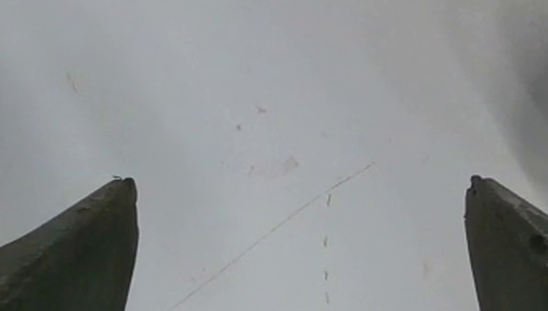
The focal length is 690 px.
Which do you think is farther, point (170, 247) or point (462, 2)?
point (170, 247)

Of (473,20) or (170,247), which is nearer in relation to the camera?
(473,20)

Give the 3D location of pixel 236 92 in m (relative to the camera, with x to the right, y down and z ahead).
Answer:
(-0.016, -0.029, 0.311)

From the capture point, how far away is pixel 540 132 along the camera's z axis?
0.306 m

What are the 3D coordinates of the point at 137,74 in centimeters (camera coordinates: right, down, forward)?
(-6.1, -3.7, 31.2)

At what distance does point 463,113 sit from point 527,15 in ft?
0.170

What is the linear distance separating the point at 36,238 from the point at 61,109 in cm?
21.9

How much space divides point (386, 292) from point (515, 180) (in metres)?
0.078

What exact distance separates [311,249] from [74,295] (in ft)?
0.707

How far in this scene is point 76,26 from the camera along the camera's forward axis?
0.310 metres

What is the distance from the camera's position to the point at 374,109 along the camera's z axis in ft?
1.013

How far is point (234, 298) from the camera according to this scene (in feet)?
1.071

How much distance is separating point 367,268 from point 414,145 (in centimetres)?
6.1

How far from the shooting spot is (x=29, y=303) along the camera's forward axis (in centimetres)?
9.4

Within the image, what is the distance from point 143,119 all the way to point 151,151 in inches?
0.59

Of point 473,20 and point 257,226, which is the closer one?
point 473,20

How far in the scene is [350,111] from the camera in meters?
0.309

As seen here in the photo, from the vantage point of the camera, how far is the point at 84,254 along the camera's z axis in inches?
4.56

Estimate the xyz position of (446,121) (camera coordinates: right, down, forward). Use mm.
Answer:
(78, -16, 308)

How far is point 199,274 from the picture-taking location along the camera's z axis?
32.6 centimetres

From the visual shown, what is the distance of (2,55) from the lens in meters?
0.314
